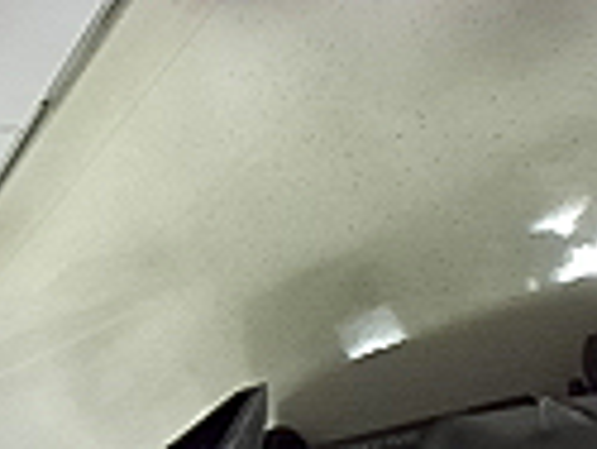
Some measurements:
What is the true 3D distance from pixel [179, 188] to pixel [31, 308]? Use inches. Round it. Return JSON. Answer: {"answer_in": 27}
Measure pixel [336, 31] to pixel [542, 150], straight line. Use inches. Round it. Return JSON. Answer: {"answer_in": 13}
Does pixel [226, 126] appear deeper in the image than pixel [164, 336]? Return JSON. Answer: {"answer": false}
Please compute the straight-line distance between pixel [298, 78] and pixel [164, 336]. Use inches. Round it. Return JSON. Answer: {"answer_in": 25}
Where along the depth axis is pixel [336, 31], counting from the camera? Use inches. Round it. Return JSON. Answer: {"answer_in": 25}
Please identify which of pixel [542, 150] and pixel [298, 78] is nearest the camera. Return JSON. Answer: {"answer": "pixel [542, 150]"}
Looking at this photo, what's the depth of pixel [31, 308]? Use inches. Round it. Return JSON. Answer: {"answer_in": 49}
